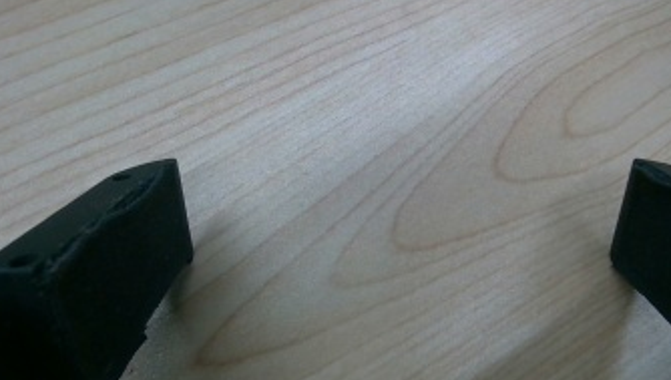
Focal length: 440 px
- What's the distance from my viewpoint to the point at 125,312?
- roughly 6.9cm
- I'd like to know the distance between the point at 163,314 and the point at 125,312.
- roughly 2.6cm
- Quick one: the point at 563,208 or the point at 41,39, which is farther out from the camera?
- the point at 41,39
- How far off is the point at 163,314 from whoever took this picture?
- roughly 9.4cm
